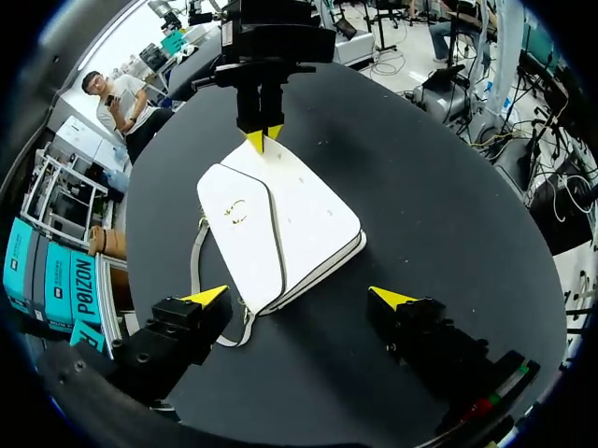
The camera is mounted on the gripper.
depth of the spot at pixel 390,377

About 14.3 centimetres.

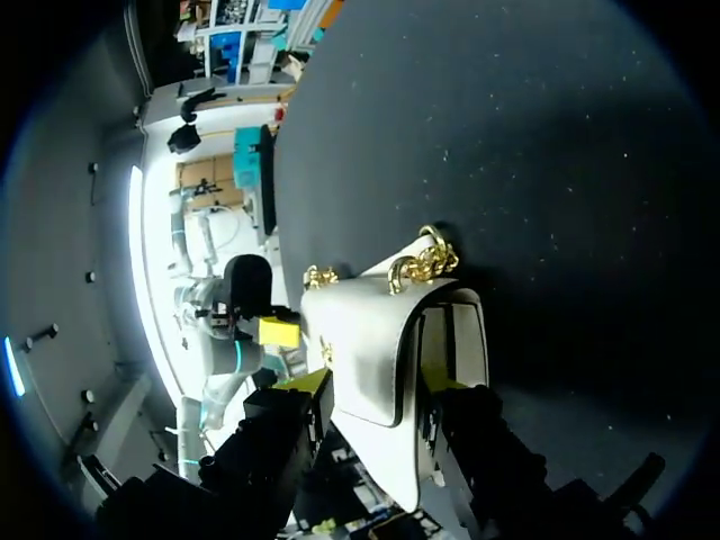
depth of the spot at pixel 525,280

About 8.7 centimetres.

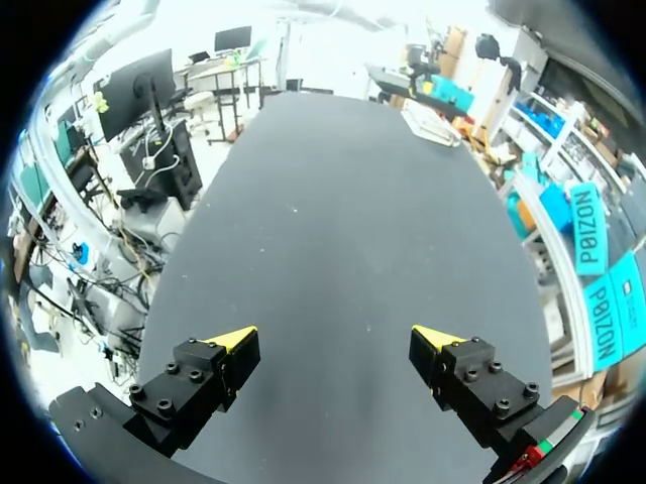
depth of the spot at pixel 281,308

About 23.0 centimetres.

